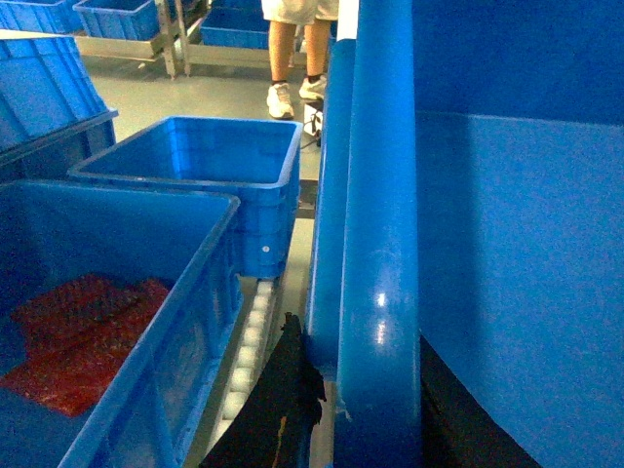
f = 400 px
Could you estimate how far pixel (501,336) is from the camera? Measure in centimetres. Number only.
23.4
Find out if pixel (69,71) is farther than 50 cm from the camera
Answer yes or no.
Yes
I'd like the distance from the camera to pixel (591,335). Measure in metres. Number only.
0.234
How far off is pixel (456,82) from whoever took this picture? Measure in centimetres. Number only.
27.5
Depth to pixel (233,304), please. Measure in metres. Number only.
0.572
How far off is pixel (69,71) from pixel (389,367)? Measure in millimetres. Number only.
1034
